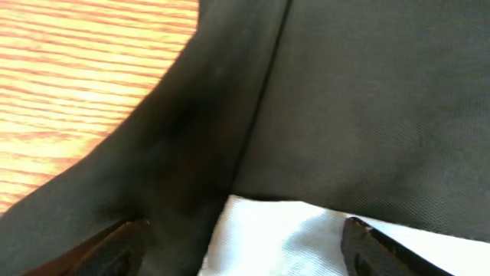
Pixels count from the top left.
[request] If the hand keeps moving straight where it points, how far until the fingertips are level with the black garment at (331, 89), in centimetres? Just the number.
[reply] 4.2
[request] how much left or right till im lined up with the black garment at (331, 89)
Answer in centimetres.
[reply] right: 4.0
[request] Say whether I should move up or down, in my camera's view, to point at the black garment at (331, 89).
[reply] up
